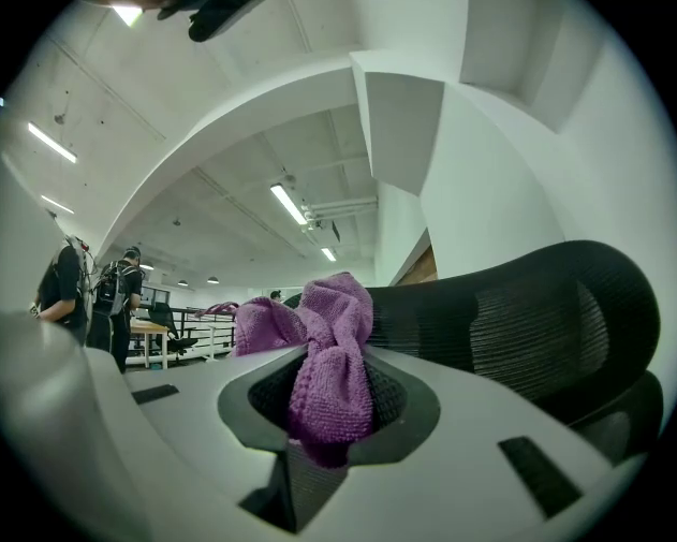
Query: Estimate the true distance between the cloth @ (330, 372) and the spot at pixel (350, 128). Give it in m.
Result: 2.4 m
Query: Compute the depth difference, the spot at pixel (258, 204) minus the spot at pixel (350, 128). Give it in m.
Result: 1.4 m
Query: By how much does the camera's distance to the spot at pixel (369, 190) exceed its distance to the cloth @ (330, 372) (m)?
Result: 2.6 m
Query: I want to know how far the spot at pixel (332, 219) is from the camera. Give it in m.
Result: 3.3 m
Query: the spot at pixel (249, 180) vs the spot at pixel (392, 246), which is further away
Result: the spot at pixel (249, 180)
